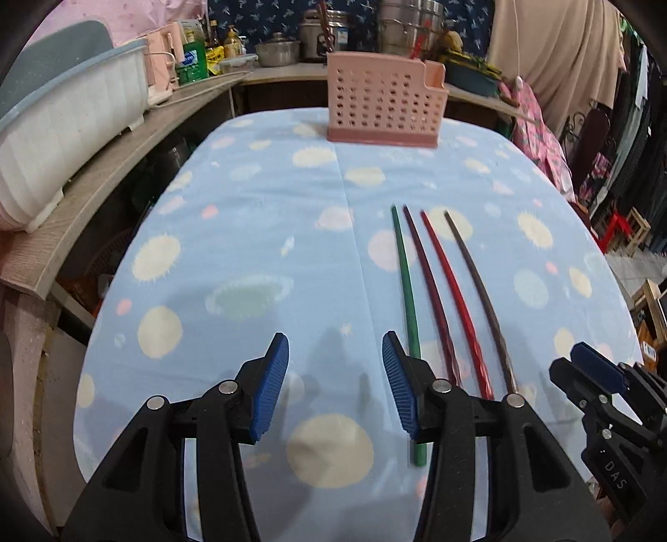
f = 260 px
Measured point to point, the surface at x=437, y=114 and the surface at x=347, y=99 are 146mm apart.
From the viewpoint of this photo, the surface at x=304, y=58 is 800mm away.
Between the surface at x=374, y=395 and the surface at x=458, y=144, the one that comes first in depth is the surface at x=374, y=395.
The camera's distance to the surface at x=484, y=329 comes out to 184mm.
